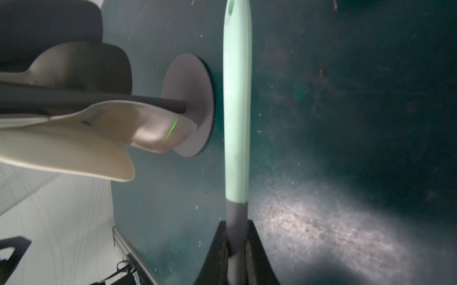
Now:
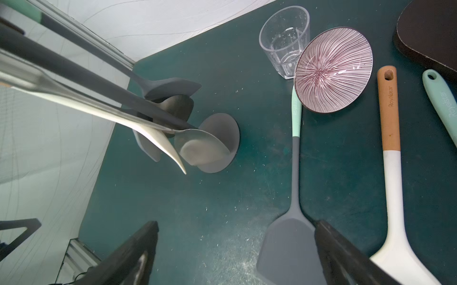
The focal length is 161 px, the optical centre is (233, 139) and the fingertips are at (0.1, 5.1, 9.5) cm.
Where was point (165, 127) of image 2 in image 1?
[24, 119]
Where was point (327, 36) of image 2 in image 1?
out of view
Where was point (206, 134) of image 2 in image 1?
[132, 105]
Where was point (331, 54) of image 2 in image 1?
out of view
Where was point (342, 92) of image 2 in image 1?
out of view
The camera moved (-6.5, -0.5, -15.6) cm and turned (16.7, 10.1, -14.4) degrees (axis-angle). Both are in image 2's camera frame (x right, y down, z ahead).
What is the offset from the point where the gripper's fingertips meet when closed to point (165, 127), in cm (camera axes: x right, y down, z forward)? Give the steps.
In image 1: (24, 119)
Lens distortion: small
With the camera's turn undone = (24, 119) rotated by (-16.7, -10.1, 14.4) degrees = (-50, 98)
Parallax in x = -50 - 165 = -215 px
Pixels from centre = -50 - 233 = -283 px
Depth = (focal length × move right - pixels from centre × move ahead) / parallax = (161 × (-6.5) - (-283) × (-15.6)) / (-215) = (-1046.5 - 4414.8) / (-215) = -5461.3 / (-215) = 25.4 cm
Right of the camera ≈ -10.9 cm
Down from the camera ≈ -1.7 cm
From the fingertips = (right, down, depth) - fingertips = (-10.9, -1.7, 25.4) - (0.1, 5.1, 9.5) = (-11.0, -6.8, 15.9) cm
Between the fingers? no
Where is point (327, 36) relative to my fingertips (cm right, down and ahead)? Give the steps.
In image 1: out of view, so can't triangulate
Depth ≈ 23.0 cm
Right of the camera ≈ 13.3 cm
Down from the camera ≈ -13.7 cm
From the fingertips = (right, down, depth) - fingertips = (13.3, -13.7, 23.0) - (0.1, 5.1, 9.5) = (13.2, -18.8, 13.5) cm
Between the fingers? no
